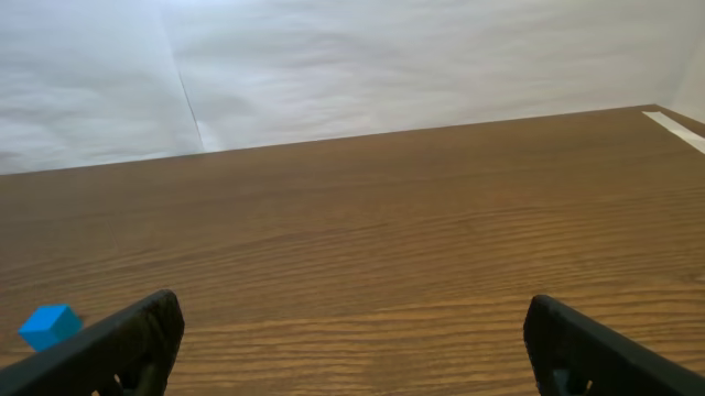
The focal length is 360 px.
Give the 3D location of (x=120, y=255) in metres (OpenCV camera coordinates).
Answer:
(-0.265, 0.062, 0.412)

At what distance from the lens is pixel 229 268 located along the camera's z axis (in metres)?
0.376

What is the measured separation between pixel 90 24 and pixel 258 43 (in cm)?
23.8

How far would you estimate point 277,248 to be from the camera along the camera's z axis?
0.397 meters

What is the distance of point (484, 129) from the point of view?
0.610 m

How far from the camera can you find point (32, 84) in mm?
558

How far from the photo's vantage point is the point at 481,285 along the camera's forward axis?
32.5 centimetres

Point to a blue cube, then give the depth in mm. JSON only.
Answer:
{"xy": [50, 323], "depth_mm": 299}

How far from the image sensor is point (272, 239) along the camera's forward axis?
0.411 meters

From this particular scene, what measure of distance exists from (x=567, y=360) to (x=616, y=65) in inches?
27.42

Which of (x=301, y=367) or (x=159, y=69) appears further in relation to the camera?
(x=159, y=69)

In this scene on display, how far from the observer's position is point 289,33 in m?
0.538

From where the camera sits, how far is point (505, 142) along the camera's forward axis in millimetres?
560

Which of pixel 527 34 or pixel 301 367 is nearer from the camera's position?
pixel 301 367

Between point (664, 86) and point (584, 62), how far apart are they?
0.165 m

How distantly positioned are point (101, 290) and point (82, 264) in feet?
0.218

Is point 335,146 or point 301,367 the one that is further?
point 335,146

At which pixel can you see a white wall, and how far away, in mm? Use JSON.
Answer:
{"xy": [384, 66], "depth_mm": 572}

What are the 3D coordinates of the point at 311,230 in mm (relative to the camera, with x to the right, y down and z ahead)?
(-46, 33, 418)
